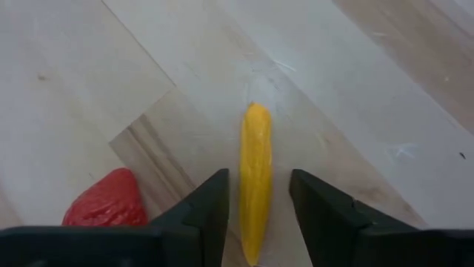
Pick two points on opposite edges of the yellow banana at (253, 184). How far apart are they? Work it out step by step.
Physical span ≈ 1.3 cm
Edges: (241, 184), (271, 184)
Span in the image = 271 - 241 = 30 px
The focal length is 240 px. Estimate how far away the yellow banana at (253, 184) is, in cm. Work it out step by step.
Distance = focal length × physical span / span in the image = 240 × 1.3 / 30 = 10.4 cm
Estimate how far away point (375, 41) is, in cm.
11.8
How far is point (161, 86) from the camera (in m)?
0.12
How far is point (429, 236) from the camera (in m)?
0.04
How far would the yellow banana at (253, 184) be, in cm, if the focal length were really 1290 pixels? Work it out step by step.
Distance = focal length × physical span / span in the image = 1290 × 1.3 / 30 = 55.9 cm
